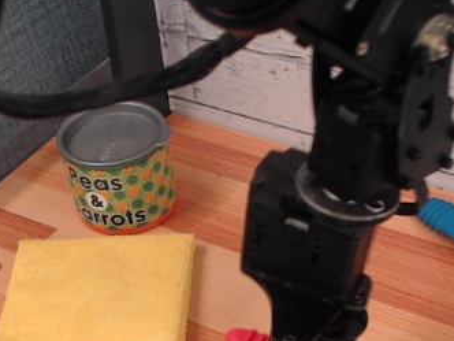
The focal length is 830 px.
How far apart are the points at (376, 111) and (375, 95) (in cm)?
1.2
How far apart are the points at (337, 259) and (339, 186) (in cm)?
3.1
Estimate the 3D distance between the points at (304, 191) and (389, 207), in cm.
3.2
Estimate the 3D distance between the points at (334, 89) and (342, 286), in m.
0.08
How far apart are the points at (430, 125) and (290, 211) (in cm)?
6.2
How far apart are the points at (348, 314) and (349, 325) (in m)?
0.006
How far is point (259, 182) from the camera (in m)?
0.32
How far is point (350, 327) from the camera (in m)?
0.38
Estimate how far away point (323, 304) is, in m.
0.33
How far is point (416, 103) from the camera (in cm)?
27.5
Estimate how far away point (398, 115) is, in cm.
29.3
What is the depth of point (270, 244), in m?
0.33
